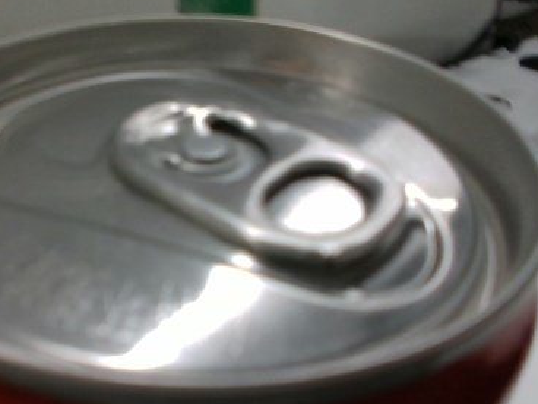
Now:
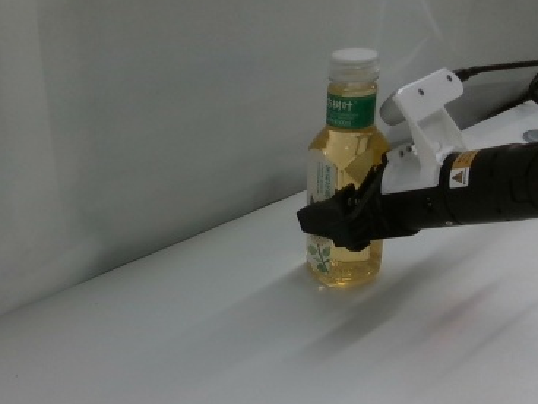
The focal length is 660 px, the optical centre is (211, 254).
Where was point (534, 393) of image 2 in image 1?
out of view
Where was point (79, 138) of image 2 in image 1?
out of view
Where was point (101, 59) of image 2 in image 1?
out of view
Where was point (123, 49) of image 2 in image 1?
out of view
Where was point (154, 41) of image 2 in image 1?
out of view
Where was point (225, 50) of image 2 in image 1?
out of view
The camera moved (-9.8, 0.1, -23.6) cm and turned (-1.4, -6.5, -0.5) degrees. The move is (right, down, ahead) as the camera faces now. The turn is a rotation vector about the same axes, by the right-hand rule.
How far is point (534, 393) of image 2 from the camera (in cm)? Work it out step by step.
Same point in image 1: out of view, so can't triangulate
Depth by eye ≈ 43.6 cm
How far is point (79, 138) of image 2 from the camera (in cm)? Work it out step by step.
Same point in image 1: out of view, so can't triangulate
Depth by eye ≈ 54.9 cm
